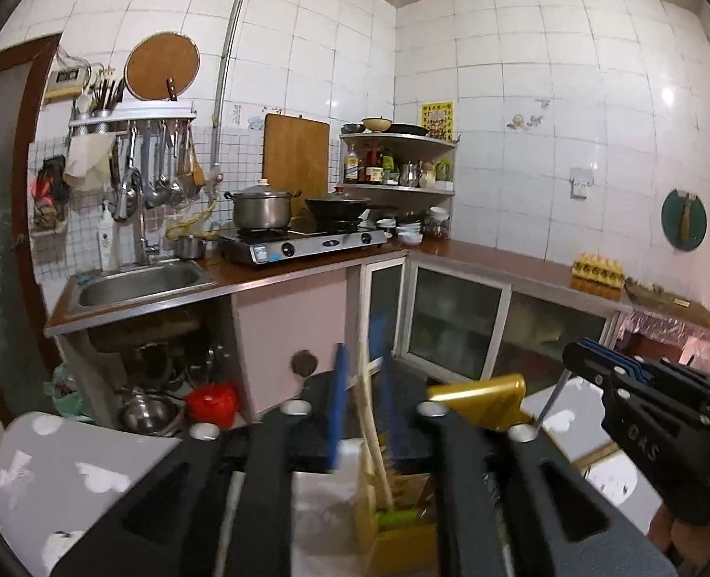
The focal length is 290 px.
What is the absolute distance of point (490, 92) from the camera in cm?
141.0

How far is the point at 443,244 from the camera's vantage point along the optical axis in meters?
1.659

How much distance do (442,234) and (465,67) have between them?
1192mm

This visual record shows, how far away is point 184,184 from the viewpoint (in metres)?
1.052

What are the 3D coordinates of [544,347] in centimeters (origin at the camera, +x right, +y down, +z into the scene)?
(83.0, 26.4, 108.9)

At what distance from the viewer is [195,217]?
45.98 inches

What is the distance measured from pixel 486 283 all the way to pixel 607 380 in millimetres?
1170

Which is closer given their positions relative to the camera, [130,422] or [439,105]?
[130,422]

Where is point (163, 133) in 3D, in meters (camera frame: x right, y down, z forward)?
(-0.811, -0.638, 0.920)

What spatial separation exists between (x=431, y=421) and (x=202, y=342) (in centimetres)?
128.6

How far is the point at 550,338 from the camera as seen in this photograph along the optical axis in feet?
3.485

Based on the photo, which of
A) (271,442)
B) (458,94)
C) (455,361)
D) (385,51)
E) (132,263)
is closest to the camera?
(271,442)

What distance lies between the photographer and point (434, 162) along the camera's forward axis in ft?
5.763

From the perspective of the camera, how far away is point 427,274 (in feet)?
4.667

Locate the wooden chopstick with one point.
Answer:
(370, 420)

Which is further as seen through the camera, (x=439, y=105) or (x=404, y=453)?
(x=439, y=105)

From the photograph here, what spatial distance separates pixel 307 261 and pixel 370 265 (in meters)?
0.310

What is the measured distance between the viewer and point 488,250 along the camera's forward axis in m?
1.579

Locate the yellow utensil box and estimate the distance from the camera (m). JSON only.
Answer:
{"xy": [478, 396], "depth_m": 0.185}
